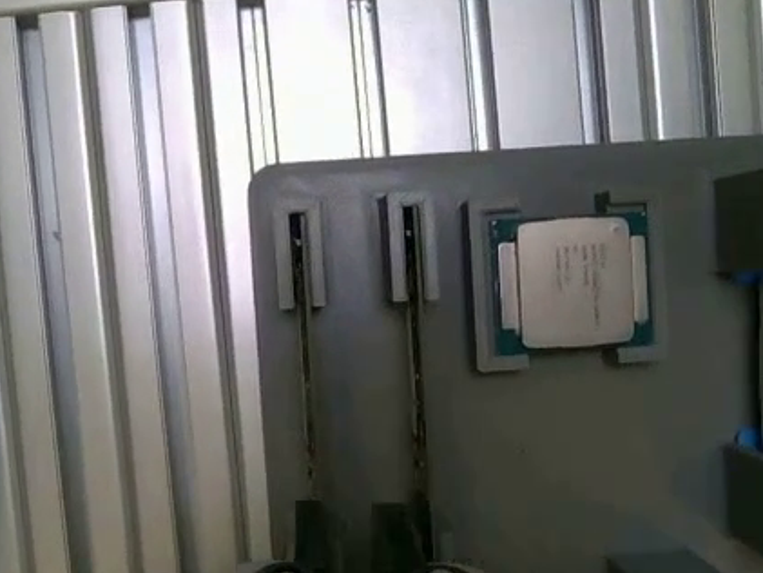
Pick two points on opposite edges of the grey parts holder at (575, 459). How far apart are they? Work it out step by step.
Physical span ≈ 17.3 cm
Edge pixels: (263, 396), (755, 365)
Span in the image = √((755 − 263)² + (396 − 365)²) = 493 px
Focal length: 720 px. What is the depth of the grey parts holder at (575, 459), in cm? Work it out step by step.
Depth = focal length × physical span ÷ span in the image = 720 × 17.3 ÷ 493 = 25.3 cm
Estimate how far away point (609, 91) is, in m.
0.26
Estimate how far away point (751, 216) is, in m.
0.23
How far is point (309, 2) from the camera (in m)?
0.25
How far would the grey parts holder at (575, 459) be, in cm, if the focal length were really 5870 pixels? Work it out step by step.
Depth = focal length × physical span ÷ span in the image = 5870 × 17.3 ÷ 493 = 206.0 cm
